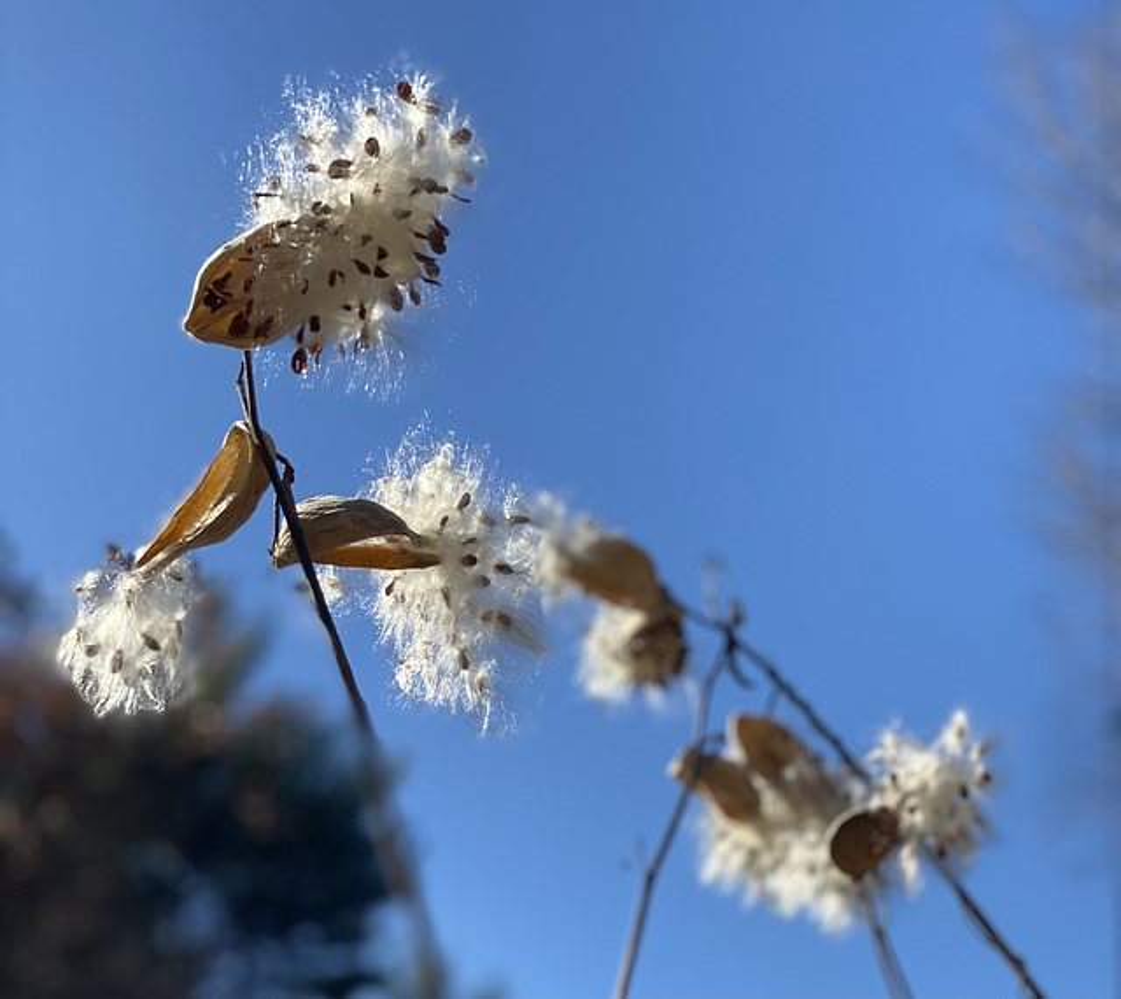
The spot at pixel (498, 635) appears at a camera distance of 81 cm.
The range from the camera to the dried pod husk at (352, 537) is 76 cm.
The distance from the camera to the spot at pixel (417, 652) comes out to 82 cm.
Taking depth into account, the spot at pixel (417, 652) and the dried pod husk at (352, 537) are 8 cm apart.
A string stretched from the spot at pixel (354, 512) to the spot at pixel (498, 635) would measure 10 cm.
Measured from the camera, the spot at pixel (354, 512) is 77 cm away.
